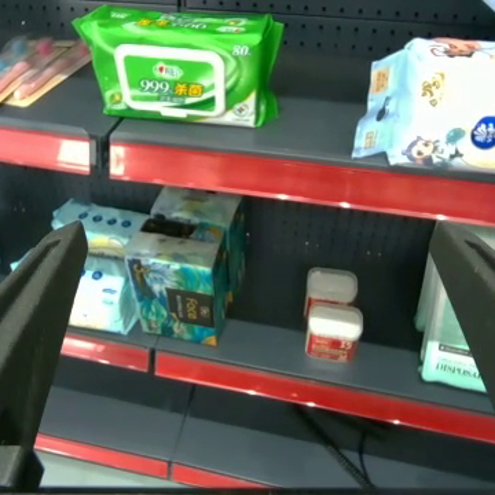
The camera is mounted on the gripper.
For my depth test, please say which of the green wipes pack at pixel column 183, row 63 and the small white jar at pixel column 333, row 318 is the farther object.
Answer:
the small white jar
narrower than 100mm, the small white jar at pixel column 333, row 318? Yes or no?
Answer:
yes
